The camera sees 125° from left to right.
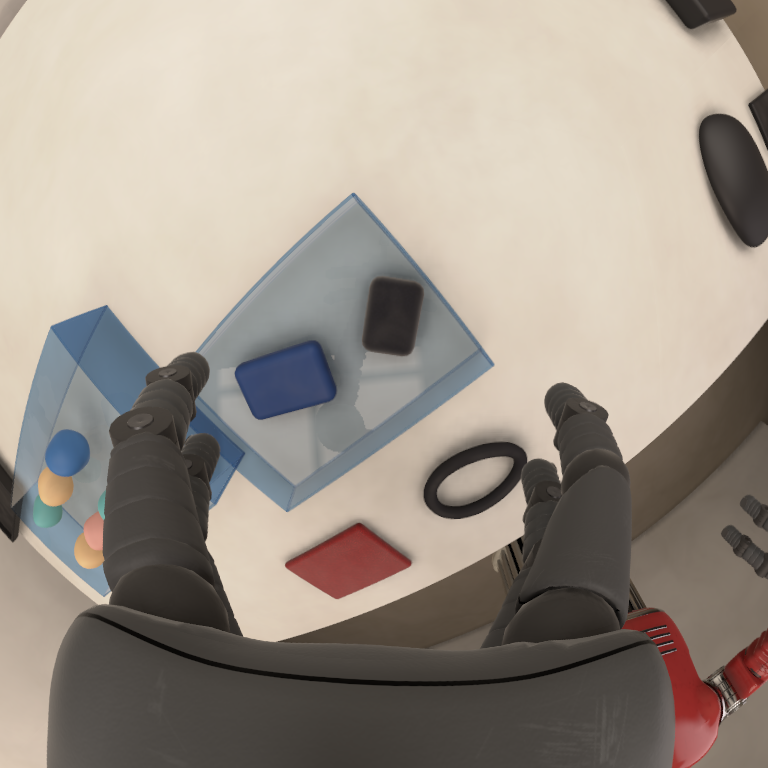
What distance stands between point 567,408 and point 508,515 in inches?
14.24

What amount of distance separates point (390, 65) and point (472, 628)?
261.6 centimetres

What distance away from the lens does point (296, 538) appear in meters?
0.428

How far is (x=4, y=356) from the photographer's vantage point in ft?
1.059

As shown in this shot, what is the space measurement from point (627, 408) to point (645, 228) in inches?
8.28

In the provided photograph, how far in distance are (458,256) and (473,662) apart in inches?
12.01

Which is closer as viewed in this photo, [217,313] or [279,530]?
[217,313]

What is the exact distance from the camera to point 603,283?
297mm

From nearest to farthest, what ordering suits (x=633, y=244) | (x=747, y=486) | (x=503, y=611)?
(x=503, y=611), (x=633, y=244), (x=747, y=486)

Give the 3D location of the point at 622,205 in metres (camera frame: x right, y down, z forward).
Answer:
(0.240, -0.180, 0.264)

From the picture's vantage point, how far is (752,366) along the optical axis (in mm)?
1167

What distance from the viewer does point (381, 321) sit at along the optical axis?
0.956 ft

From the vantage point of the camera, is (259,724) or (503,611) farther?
(503,611)

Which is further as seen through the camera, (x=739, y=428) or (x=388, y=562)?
(x=739, y=428)

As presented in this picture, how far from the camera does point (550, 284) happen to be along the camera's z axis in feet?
0.985

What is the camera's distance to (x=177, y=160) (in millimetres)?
250

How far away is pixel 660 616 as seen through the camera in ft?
1.342

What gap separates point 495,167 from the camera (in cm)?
25.9

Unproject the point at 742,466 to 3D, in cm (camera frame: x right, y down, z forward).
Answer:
(215.8, 49.7, 127.7)

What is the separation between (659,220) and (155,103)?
54.1cm

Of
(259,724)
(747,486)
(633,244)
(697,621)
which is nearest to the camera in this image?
(259,724)

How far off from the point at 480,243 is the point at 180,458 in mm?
292

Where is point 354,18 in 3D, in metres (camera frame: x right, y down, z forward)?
(-0.027, -0.339, 0.197)
